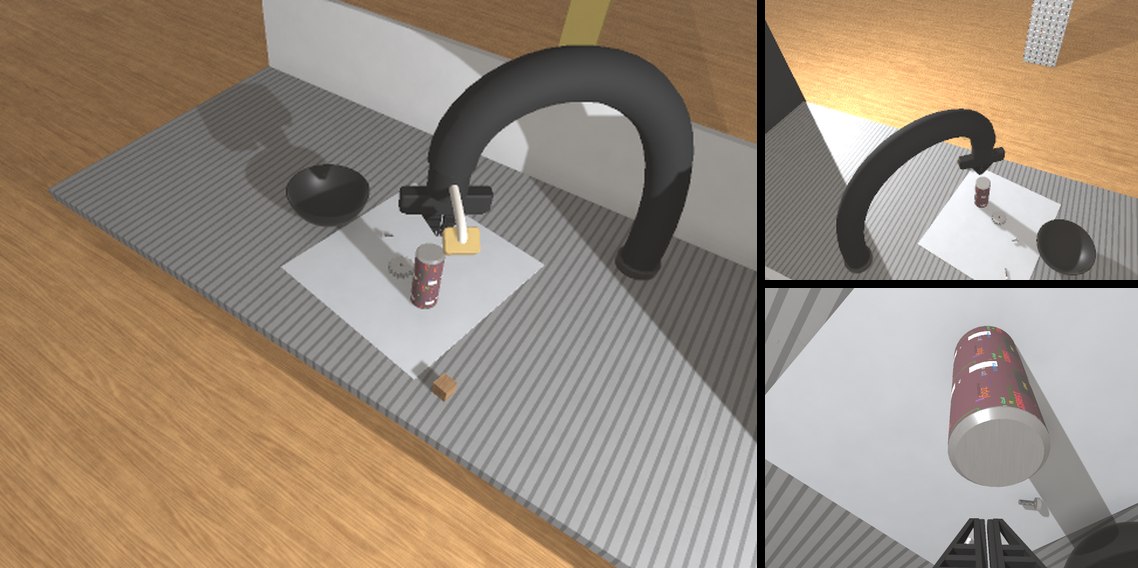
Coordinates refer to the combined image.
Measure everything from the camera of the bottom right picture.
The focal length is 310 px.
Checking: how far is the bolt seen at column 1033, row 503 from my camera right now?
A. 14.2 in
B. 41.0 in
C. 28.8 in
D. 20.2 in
A
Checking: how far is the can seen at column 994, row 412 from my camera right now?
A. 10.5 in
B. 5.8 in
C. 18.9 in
B
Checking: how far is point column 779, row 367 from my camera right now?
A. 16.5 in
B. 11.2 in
B
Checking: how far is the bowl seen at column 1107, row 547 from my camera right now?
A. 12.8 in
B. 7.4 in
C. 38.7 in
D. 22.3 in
A
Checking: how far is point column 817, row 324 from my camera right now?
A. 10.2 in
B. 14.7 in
A
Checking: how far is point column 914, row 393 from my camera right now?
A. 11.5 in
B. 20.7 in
A
